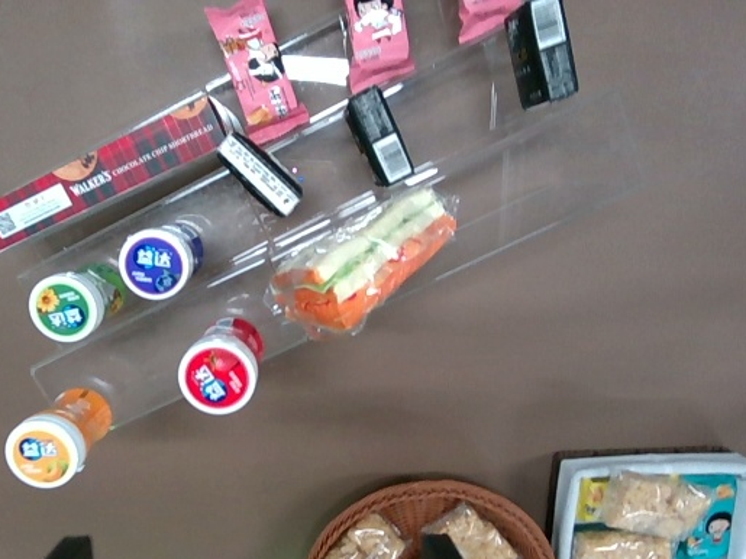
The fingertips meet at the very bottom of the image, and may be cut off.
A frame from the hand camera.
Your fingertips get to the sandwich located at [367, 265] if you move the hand 5 centimetres right, 8 centimetres up and 22 centimetres forward.
